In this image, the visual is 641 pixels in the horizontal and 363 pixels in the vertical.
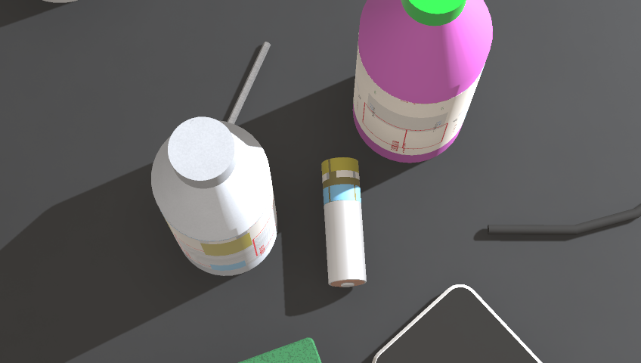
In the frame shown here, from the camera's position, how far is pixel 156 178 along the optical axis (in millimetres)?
540

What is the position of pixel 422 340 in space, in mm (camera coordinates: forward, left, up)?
(617, -56, -87)

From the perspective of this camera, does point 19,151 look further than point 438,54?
Yes

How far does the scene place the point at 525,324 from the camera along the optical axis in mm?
628

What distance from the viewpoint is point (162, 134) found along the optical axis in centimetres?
65.8

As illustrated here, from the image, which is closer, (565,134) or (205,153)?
(205,153)

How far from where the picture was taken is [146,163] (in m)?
0.653

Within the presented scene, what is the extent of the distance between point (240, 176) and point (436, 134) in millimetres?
133

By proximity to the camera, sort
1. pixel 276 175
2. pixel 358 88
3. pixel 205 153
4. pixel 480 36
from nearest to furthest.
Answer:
pixel 205 153
pixel 480 36
pixel 358 88
pixel 276 175

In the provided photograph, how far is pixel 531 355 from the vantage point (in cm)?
61.5

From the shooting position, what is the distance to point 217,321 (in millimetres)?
628

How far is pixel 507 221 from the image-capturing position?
0.644 metres

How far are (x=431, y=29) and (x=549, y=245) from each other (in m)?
0.181

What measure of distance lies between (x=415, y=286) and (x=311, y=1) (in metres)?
0.184

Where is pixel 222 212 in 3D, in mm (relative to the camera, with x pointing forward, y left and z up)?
(529, 46, -14)

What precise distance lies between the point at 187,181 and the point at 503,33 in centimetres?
25.6

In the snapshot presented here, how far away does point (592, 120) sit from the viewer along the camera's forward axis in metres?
0.661
